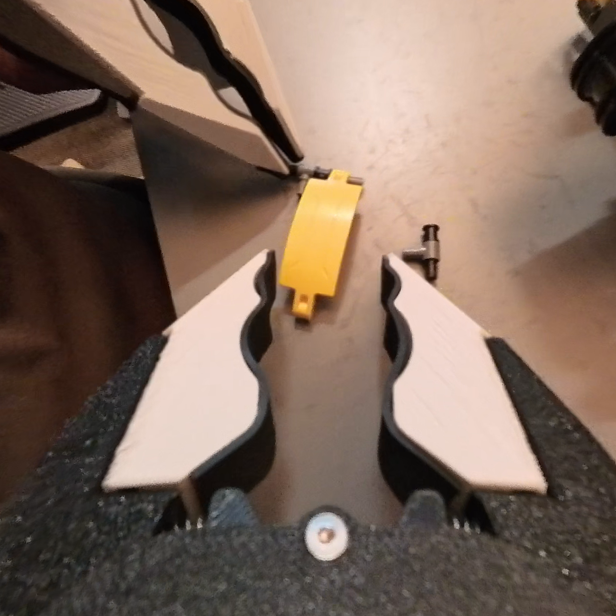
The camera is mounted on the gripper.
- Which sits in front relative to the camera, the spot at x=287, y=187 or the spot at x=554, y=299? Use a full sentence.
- Between the spot at x=287, y=187 and the spot at x=554, y=299, the one more in the foreground is the spot at x=554, y=299.
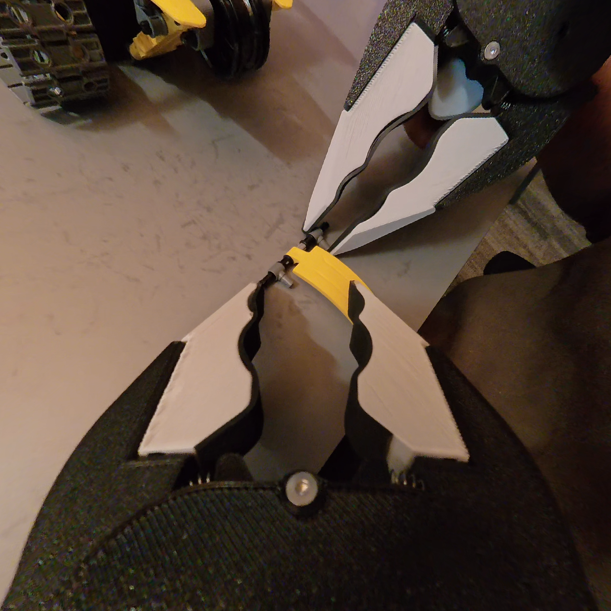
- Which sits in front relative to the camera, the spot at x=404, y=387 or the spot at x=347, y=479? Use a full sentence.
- Between the spot at x=404, y=387 and the spot at x=347, y=479, the one more in the foreground is the spot at x=404, y=387.
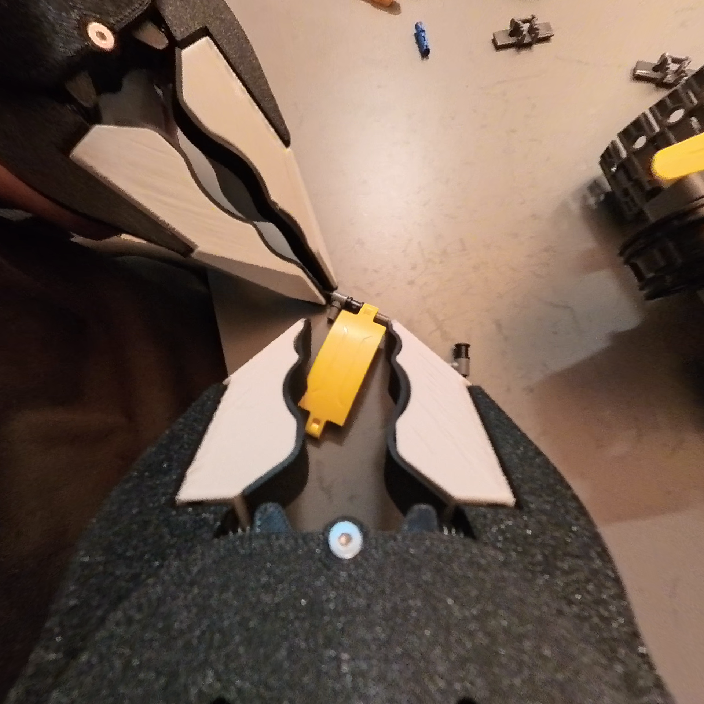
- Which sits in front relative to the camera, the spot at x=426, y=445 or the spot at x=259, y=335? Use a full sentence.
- Between the spot at x=426, y=445 and the spot at x=259, y=335, the one more in the foreground is the spot at x=426, y=445.
